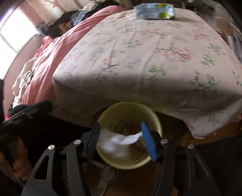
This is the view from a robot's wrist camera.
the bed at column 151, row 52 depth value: 0.120 m
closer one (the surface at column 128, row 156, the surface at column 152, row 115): the surface at column 152, row 115
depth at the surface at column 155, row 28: 0.154 m
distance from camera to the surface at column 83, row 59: 0.191 m
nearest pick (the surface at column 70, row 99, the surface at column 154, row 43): the surface at column 154, row 43
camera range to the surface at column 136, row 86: 0.128 m
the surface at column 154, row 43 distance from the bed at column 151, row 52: 0.032 m
